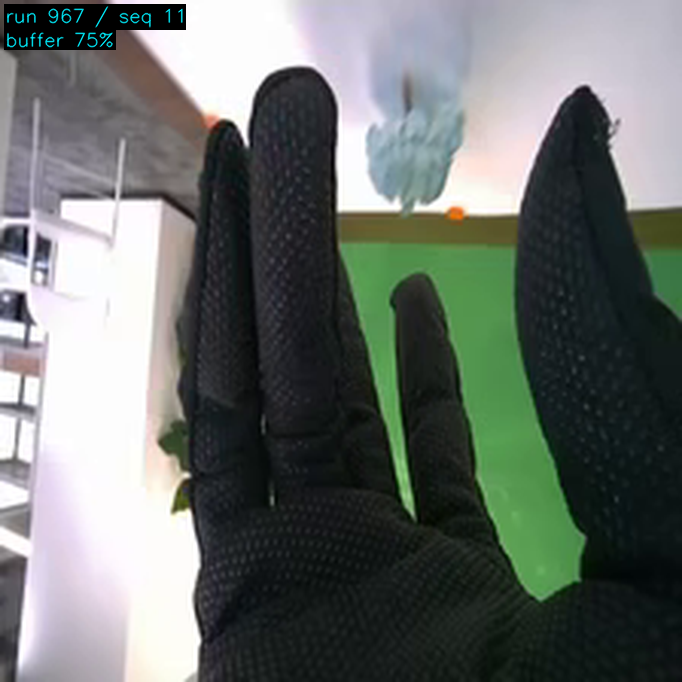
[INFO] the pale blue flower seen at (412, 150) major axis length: 37 millimeters
